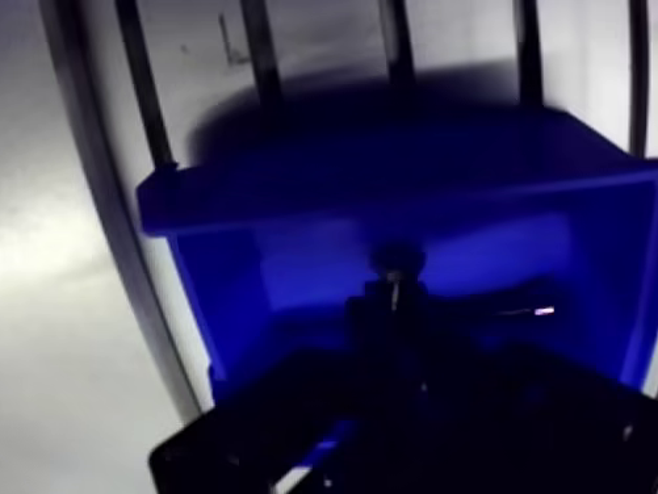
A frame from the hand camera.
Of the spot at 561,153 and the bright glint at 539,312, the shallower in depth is the spot at 561,153.
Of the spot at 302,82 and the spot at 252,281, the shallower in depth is the spot at 302,82.
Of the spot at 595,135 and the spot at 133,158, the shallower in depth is the spot at 595,135.
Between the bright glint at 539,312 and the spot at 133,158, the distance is 18.7 cm.
